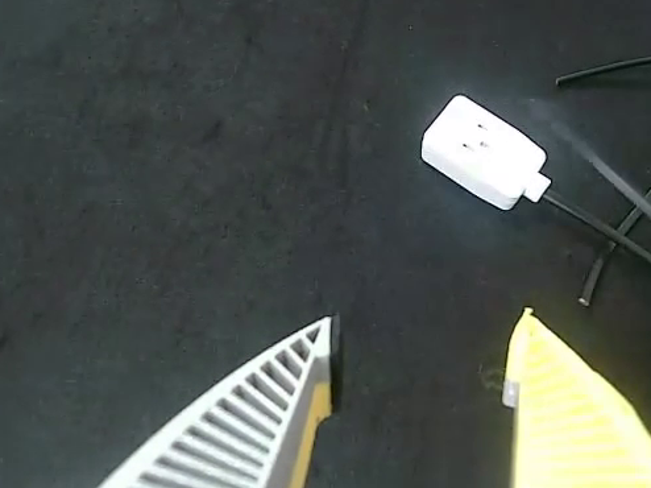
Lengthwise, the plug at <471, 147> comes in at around 0.05 m.
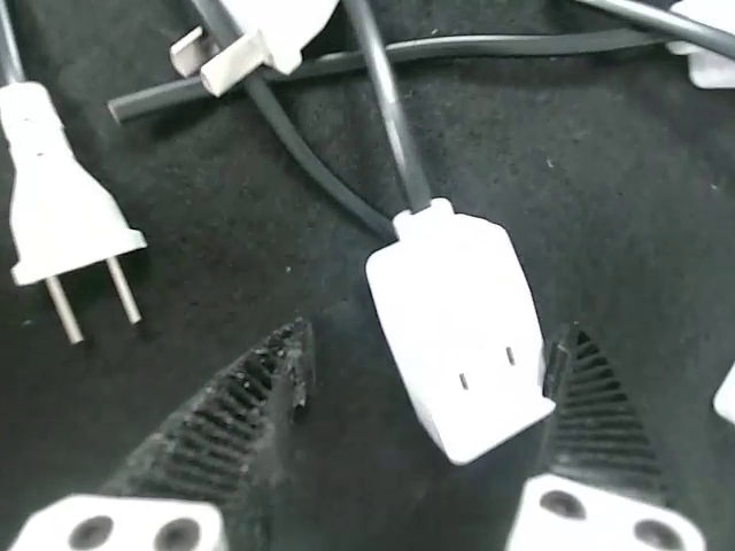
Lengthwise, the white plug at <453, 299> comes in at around 0.05 m.
